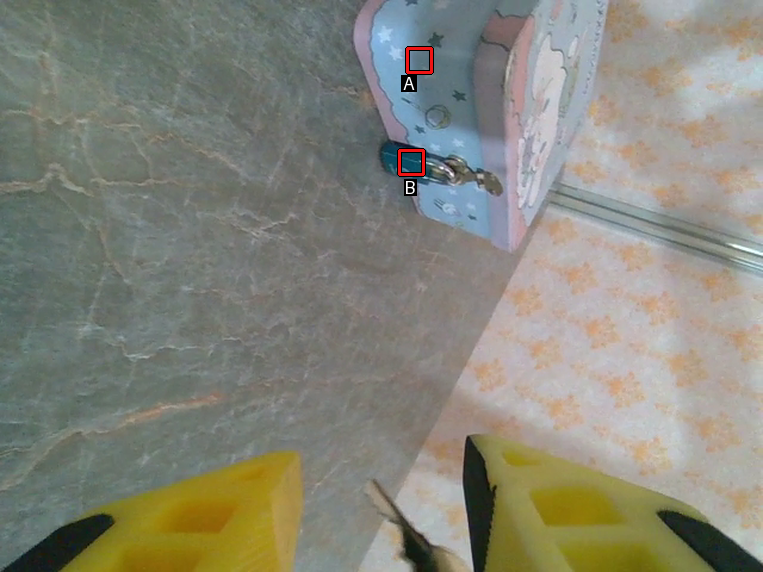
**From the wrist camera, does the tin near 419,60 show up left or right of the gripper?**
right

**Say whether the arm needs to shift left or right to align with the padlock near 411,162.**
right

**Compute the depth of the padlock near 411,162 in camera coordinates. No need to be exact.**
around 26 centimeters

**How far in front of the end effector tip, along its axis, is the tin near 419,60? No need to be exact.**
around 15 centimeters

